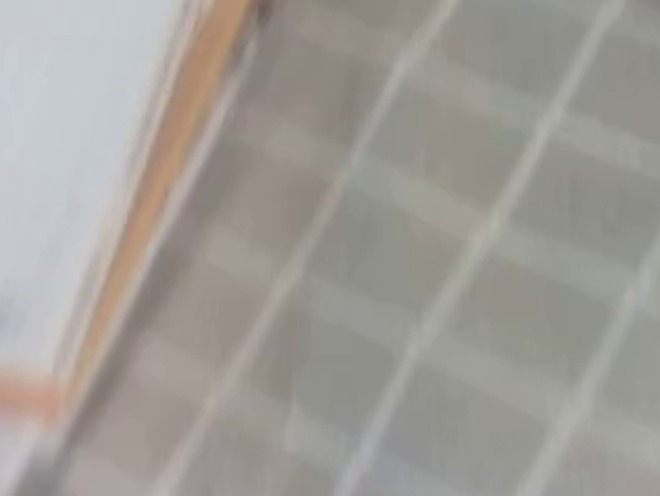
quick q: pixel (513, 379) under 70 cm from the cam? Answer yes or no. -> yes
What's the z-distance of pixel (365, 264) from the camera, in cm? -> I'd estimate 41.4 cm.
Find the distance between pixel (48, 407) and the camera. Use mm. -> I'd estimate 396 mm.
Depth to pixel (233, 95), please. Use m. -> 0.448 m or so.
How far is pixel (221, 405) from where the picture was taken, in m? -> Pixel (221, 405) sits about 0.412 m away.
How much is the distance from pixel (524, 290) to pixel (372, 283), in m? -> It's about 0.045 m.
